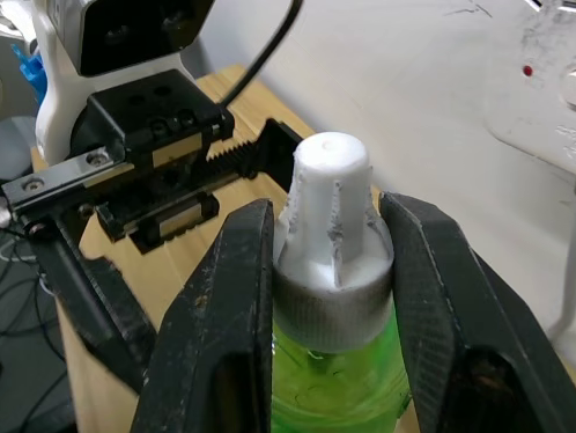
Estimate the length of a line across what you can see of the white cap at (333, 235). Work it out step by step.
Actual size ≈ 4.4 cm
Opposite edges: (333, 133), (333, 352)
Apparent size = 352 − 133 = 219 px
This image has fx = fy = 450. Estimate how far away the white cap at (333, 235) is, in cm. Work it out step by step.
Distance = focal length × actual size / apparent size = 450 × 4.4 / 219 = 9.0 cm
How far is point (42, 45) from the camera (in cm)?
13.6
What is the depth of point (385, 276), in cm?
8.7
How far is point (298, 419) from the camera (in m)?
0.108
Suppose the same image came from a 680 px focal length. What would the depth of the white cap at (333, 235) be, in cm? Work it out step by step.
Distance = focal length × actual size / apparent size = 680 × 4.4 / 219 = 13.7 cm
